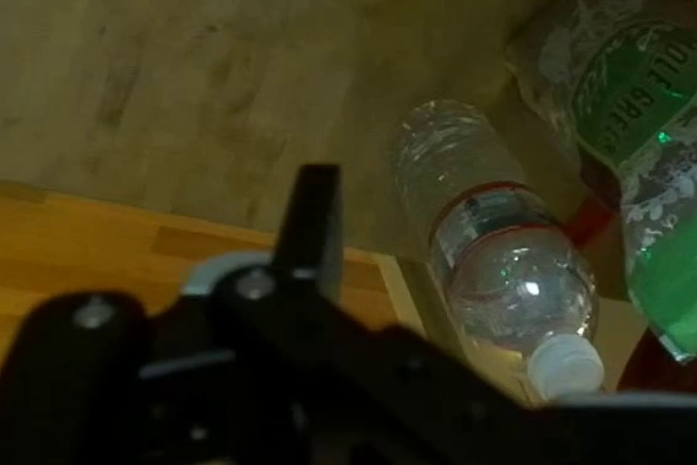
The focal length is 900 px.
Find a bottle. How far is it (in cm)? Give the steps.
Location: (515, 277)
Edge pixels: (444, 291), (553, 218)
Size in the image = √((553 − 444)² + (291 − 218)²) = 131 px
Real size ≈ 5.8 cm
Distance from the camera = focal length × real size / size in the image = 900 × 5.8 / 131 = 39.8 cm
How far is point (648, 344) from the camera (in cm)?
45.5
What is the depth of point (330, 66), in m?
0.481
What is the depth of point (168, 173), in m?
0.484
